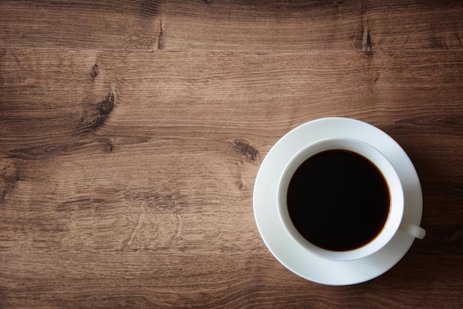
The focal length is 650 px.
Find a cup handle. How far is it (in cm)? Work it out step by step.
Pixel: (413, 230)
Endpoints: (400, 225), (425, 235)
Apparent span = √((425 − 400)² + (235 − 225)²) = 27 px
Real span ≈ 2.2 cm
Distance from the camera = focal length × real span ÷ apparent span = 650 × 2.2 ÷ 27 = 53.0 cm
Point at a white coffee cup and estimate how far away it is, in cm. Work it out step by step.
Pixel: (393, 194)
Endpoints: (286, 166), (424, 236)
Apparent span = √((424 − 286)² + (236 − 166)²) = 155 px
Real span ≈ 12.7 cm
Distance from the camera = focal length × real span ÷ apparent span = 650 × 12.7 ÷ 155 = 53.3 cm
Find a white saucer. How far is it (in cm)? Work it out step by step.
Pixel: (301, 254)
Endpoints: (328, 118), (336, 284)
Apparent span = √((336 − 328)² + (284 − 118)²) = 166 px
Real span ≈ 14.4 cm
Distance from the camera = focal length × real span ÷ apparent span = 650 × 14.4 ÷ 166 = 56.4 cm
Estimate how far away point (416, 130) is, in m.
0.601
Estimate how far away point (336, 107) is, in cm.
60.2
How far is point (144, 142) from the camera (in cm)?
60.9
